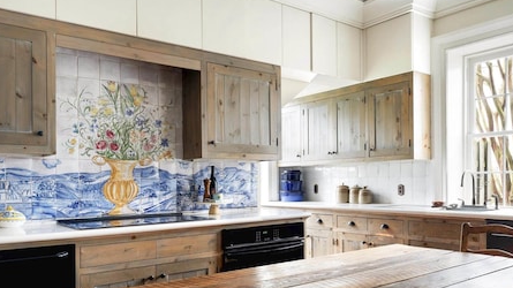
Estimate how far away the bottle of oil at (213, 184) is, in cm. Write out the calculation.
Opposite edges: (212, 165), (213, 199)
Physical span ≈ 28.8 cm
Span in pixels = √((213 − 212)² + (199 − 165)²) = 34 px
Focal length ≈ 450 px
Distance = focal length × physical span ÷ span in pixels = 450 × 28.8 ÷ 34 = 381.2 cm
